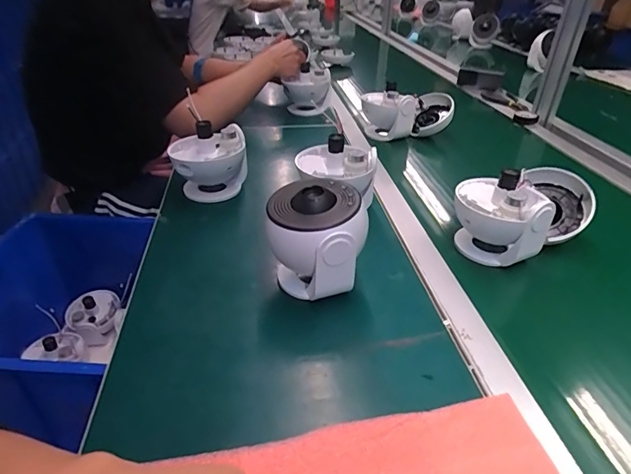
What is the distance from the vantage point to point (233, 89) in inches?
37.09

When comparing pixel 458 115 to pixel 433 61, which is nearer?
pixel 458 115

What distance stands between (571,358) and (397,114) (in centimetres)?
53.9

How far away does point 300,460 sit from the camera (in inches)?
12.99

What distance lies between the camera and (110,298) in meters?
1.033

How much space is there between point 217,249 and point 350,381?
25.7 cm

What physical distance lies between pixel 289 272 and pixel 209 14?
1.804m

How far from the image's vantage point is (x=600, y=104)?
147.3 cm

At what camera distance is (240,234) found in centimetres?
59.2

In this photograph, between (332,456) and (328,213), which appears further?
(328,213)

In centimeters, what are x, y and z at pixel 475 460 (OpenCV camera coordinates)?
(12.3, 17.2, 32.8)

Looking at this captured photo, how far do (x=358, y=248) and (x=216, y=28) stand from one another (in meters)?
1.954

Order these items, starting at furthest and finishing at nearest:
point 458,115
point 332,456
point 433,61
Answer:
point 433,61, point 458,115, point 332,456

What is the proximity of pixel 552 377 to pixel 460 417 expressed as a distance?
0.271 meters

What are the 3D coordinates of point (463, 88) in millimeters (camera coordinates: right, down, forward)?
(443, -445, 1275)

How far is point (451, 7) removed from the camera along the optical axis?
2.335 m

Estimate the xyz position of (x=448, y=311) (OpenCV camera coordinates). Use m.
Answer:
(0.150, 0.084, 0.482)

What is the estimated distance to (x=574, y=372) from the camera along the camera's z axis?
552 mm

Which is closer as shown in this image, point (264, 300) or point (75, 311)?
point (264, 300)

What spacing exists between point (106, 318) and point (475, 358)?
2.783 ft

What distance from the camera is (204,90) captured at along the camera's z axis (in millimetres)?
883

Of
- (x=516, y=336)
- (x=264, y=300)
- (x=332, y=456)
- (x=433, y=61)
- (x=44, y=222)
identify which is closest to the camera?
(x=332, y=456)

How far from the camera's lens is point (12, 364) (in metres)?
0.616
